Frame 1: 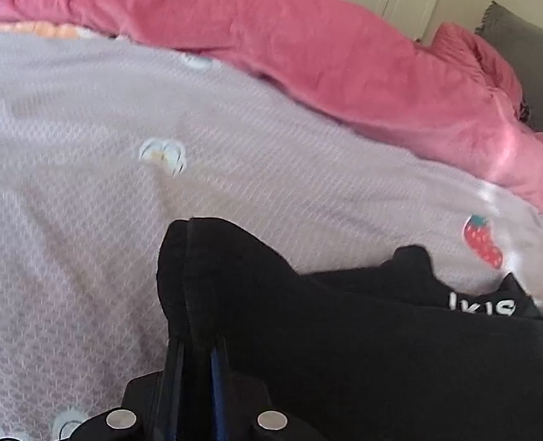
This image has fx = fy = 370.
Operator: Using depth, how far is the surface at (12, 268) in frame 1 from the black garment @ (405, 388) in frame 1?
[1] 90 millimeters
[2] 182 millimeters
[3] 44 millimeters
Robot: [2]
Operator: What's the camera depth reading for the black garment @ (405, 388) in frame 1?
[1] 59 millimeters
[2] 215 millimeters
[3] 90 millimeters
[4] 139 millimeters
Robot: [4]
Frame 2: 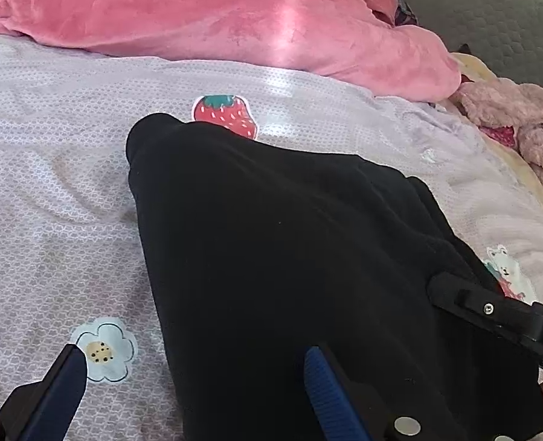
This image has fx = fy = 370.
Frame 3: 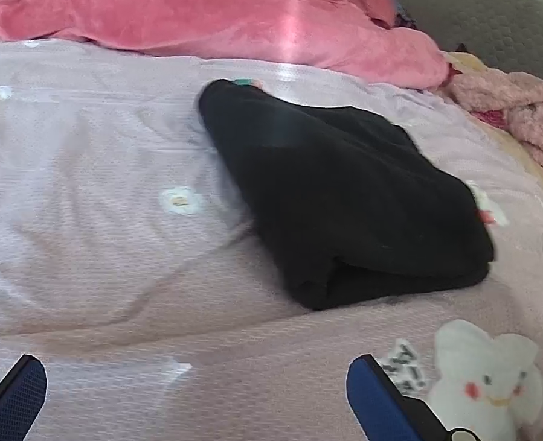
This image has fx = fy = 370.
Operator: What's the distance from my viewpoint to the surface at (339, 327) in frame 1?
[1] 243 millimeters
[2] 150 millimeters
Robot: [2]
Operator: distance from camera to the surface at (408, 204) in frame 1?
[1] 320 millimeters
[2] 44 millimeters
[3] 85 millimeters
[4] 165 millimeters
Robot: [1]
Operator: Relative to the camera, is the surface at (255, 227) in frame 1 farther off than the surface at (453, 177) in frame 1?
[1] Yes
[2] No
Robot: [2]
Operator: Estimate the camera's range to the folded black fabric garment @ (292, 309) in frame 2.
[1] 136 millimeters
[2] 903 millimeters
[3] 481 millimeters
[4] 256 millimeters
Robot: [1]
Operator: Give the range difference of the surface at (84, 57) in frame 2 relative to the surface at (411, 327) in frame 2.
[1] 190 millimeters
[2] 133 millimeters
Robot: [1]
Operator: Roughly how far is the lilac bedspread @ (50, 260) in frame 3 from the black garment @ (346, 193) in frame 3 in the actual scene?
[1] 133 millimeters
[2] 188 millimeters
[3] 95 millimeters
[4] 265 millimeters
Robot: [2]
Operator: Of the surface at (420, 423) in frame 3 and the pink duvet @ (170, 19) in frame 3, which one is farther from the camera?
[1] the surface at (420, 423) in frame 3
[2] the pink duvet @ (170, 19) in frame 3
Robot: [2]
